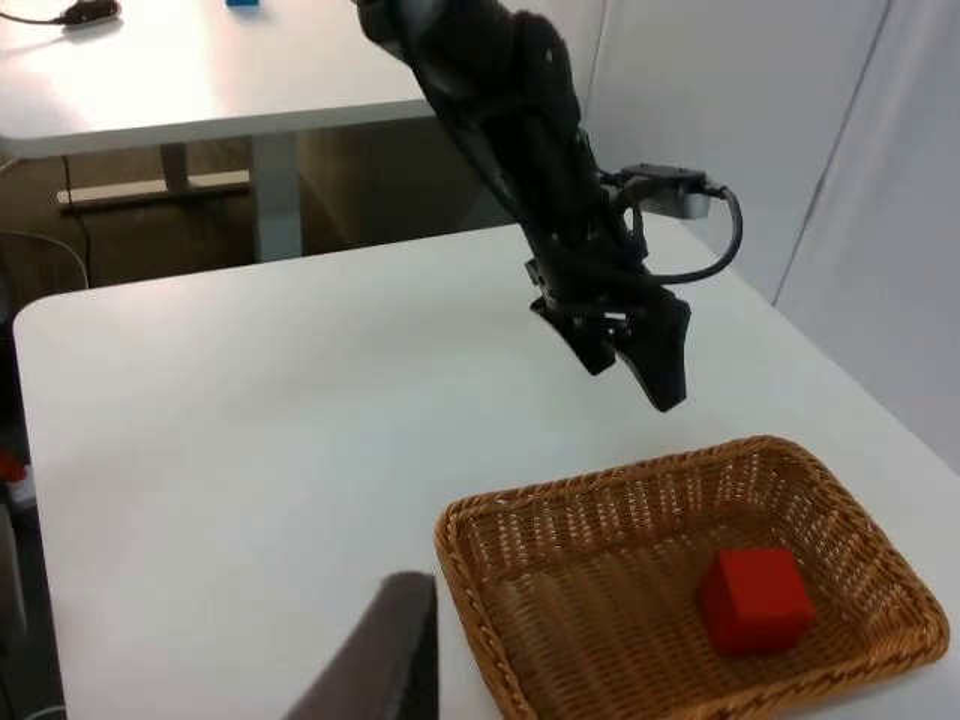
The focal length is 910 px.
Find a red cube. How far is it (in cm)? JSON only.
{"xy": [758, 599], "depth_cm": 56.5}
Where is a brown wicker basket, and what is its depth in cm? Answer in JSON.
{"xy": [497, 569], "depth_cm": 61.7}
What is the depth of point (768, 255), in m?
0.915
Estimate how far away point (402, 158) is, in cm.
177.8
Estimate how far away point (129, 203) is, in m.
2.311
